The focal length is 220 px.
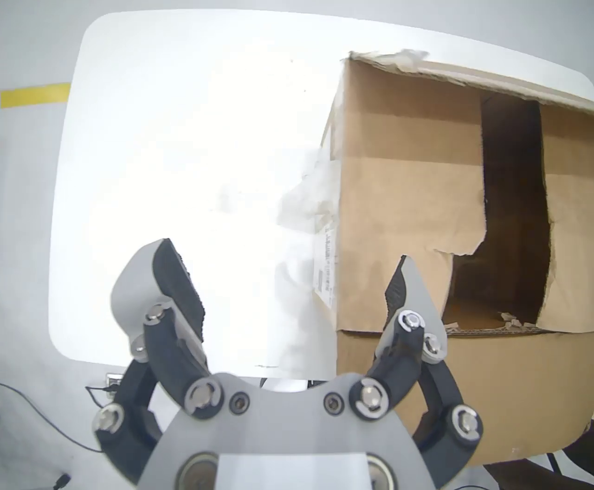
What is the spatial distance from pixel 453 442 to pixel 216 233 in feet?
1.088

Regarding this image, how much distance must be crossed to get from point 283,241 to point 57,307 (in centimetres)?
38.1

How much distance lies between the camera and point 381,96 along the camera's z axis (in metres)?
0.181

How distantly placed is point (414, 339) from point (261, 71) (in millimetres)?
421

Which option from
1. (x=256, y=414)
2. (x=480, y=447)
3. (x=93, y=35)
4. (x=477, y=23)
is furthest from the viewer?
(x=477, y=23)

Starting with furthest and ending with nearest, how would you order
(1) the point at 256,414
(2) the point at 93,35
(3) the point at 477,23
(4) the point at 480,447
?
(3) the point at 477,23 > (2) the point at 93,35 > (4) the point at 480,447 > (1) the point at 256,414

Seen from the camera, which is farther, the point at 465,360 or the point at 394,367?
the point at 465,360

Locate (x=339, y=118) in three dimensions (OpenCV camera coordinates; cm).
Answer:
(4.5, -11.7, 19.8)

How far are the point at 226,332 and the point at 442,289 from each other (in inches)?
11.46

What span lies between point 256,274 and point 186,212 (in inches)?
5.68

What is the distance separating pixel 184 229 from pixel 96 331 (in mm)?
217

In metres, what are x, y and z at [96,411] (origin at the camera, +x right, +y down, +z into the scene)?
(-0.867, 0.732, 0.907)

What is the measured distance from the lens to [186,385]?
0.064m

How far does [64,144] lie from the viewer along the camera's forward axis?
33.2 centimetres

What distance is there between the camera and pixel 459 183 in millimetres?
182

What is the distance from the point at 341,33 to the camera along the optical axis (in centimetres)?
34.4

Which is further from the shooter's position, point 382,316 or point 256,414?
point 382,316

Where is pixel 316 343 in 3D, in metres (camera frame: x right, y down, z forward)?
(0.041, 0.149, 0.342)

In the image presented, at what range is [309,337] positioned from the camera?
34.1cm

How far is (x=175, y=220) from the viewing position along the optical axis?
13.29 inches

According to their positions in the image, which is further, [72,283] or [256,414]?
[72,283]

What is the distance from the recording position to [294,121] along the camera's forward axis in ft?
1.127

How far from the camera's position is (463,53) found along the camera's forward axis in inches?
13.66
